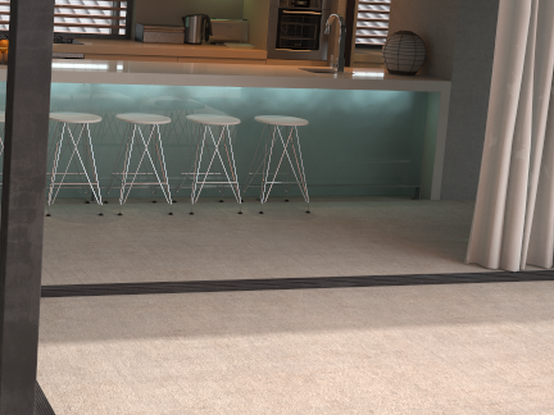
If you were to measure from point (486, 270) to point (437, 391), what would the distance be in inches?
80.3

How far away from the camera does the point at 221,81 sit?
782cm

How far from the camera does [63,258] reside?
625 cm

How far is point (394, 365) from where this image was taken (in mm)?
5153

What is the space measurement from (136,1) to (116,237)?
13.0 ft

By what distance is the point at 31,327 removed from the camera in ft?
12.2

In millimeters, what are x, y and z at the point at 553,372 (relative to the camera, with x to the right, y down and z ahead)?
(1209, 720, 5285)

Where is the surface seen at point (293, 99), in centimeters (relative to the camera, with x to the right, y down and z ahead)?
(11, -79, 826)

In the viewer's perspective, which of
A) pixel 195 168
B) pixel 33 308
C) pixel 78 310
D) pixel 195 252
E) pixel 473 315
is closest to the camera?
pixel 33 308

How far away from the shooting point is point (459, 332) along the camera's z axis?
18.7 feet

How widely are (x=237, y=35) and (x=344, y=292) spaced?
188 inches

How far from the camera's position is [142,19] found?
10.2 m

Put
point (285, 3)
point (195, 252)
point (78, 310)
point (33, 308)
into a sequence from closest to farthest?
point (33, 308)
point (78, 310)
point (195, 252)
point (285, 3)

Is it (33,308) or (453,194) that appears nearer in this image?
(33,308)

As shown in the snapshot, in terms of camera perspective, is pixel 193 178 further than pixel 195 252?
Yes

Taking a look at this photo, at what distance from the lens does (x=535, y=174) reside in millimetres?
6814

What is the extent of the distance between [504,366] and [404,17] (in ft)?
14.6

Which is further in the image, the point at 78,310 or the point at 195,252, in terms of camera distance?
the point at 195,252

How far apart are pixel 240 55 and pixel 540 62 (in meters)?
3.80

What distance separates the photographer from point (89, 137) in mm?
7703

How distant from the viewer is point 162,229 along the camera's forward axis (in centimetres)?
709

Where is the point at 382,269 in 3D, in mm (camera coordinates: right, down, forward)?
(595, 349, 6644)

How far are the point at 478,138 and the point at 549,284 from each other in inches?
89.0
